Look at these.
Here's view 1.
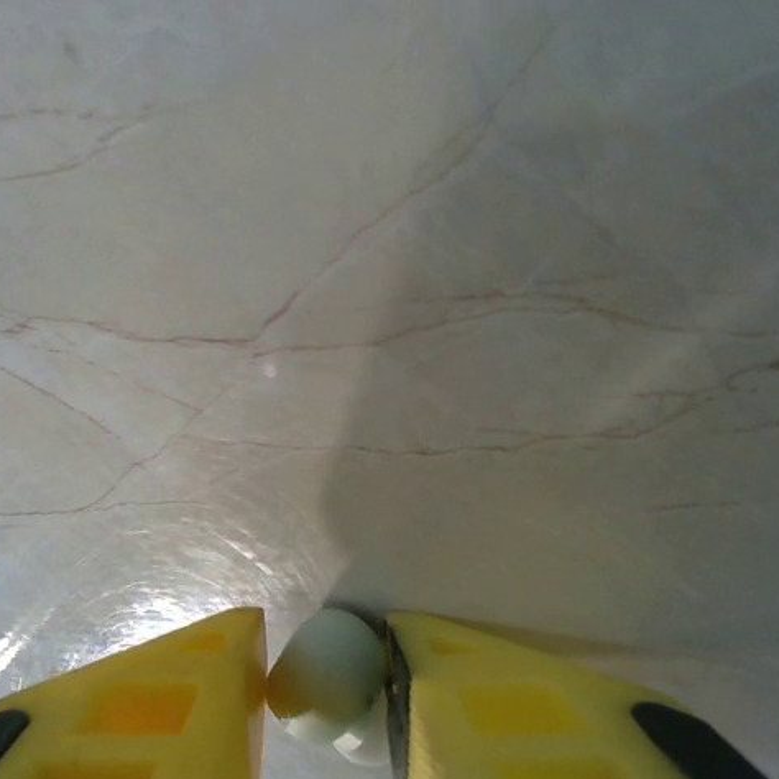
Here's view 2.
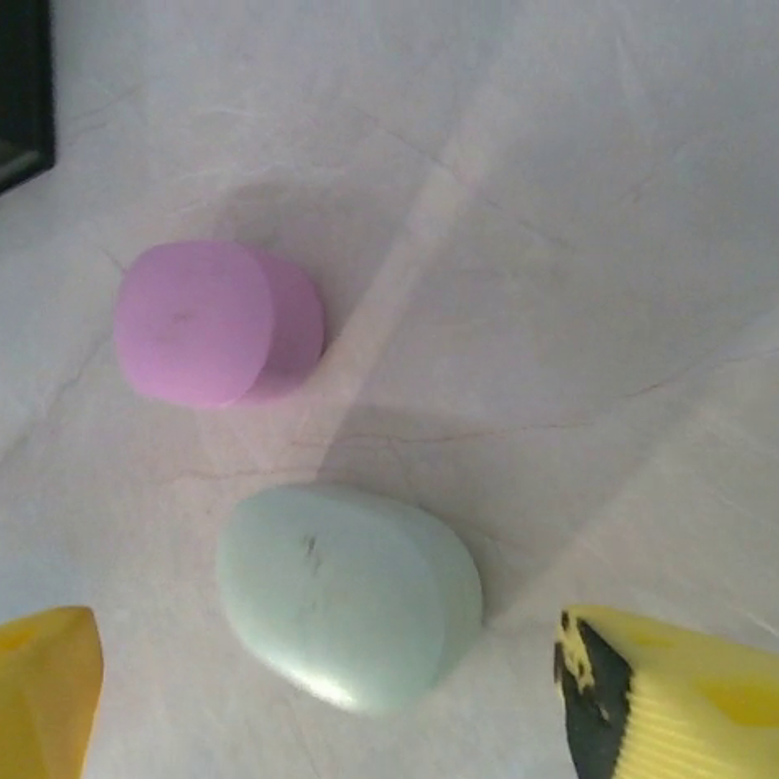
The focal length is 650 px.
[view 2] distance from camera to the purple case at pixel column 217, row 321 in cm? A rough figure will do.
15 cm
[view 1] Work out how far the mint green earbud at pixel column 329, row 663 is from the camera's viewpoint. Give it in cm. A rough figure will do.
8 cm
